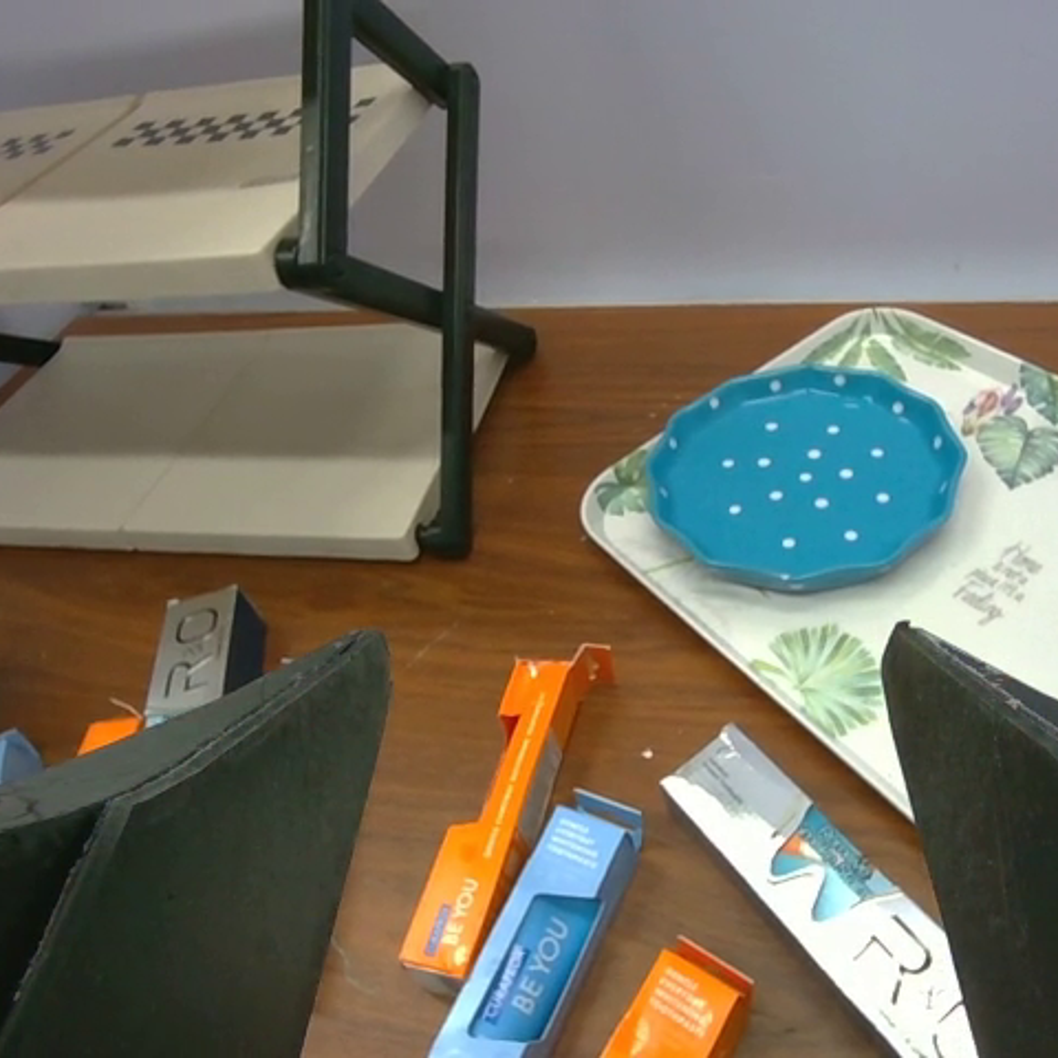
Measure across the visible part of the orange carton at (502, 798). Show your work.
Actual size ≈ 16.2 cm
Opposite edges: (417, 978), (568, 662)
Size in the image = √((568 − 417)² + (978 − 662)²) = 350 px
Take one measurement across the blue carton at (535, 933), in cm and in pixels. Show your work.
Actual size ≈ 4.6 cm
Opposite edges: (498, 915), (591, 961)
Size in the image = √((591 − 498)² + (961 − 915)²) = 104 px
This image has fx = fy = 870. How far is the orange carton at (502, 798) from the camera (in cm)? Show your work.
Distance from the camera = focal length × actual size ÷ size in the image = 870 × 16.2 ÷ 350 = 40.3 cm
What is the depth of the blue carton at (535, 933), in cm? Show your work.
Distance from the camera = focal length × actual size ÷ size in the image = 870 × 4.6 ÷ 104 = 38.5 cm
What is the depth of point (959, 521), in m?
0.519
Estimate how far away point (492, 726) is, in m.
0.485
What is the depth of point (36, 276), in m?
0.447
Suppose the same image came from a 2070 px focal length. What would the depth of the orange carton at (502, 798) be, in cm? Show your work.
Distance from the camera = focal length × actual size ÷ size in the image = 2070 × 16.2 ÷ 350 = 95.8 cm
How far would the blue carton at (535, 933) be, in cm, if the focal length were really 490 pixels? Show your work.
Distance from the camera = focal length × actual size ÷ size in the image = 490 × 4.6 ÷ 104 = 21.7 cm
